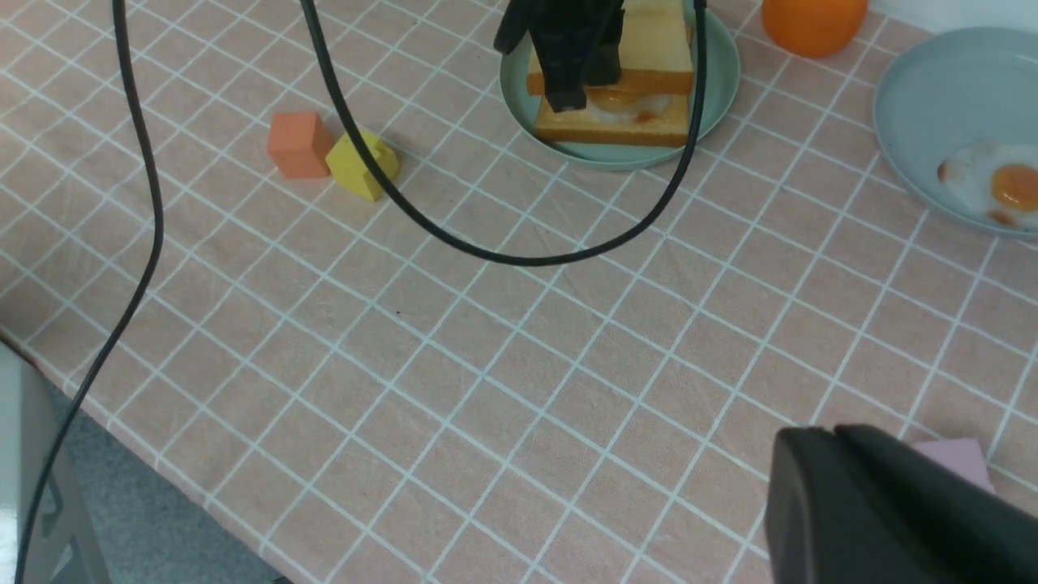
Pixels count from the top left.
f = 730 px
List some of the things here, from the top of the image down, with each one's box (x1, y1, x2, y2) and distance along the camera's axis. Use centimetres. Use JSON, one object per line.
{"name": "green plate", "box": [500, 0, 740, 170], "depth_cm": 57.9}
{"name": "sandwich", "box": [526, 0, 695, 147], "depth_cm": 55.0}
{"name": "fried egg", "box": [585, 87, 671, 124], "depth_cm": 55.2}
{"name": "orange cube block", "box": [267, 111, 334, 179], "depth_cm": 54.7}
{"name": "yellow block", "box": [325, 128, 399, 201], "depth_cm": 53.9}
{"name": "fried egg", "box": [937, 140, 1038, 229], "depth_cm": 51.7}
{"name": "pink block", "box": [913, 439, 994, 493], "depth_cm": 41.0}

